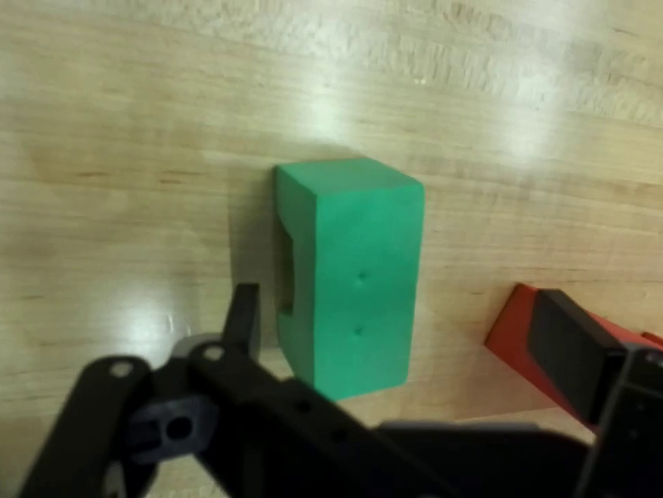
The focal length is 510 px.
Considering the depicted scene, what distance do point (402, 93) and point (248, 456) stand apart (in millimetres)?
135

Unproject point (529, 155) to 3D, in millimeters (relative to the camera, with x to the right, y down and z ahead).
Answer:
(83, -39, 218)

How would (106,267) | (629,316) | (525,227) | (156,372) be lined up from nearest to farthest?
(156,372) < (106,267) < (525,227) < (629,316)

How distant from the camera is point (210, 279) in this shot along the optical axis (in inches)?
7.01

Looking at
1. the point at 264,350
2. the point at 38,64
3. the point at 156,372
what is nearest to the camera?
the point at 156,372

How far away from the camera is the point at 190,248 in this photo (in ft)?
0.560

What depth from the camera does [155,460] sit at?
0.110 metres

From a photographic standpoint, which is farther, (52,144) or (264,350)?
(264,350)

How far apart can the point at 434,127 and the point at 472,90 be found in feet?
0.066

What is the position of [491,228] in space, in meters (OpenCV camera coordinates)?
(0.069, -0.009, 0.225)

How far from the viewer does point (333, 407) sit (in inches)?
3.56

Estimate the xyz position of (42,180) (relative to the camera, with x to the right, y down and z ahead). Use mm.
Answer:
(-84, -20, 144)

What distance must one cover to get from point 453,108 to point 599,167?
3.52 inches

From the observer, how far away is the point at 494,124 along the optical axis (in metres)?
0.204

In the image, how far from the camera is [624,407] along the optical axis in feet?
0.312

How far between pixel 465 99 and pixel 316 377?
0.381 feet

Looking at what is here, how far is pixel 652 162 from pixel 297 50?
188mm

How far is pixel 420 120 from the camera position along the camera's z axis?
0.620ft

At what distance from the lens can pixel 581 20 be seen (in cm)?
20.1

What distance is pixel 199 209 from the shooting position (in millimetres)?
167

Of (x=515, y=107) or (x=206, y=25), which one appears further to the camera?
(x=515, y=107)

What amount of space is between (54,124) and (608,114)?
0.218m
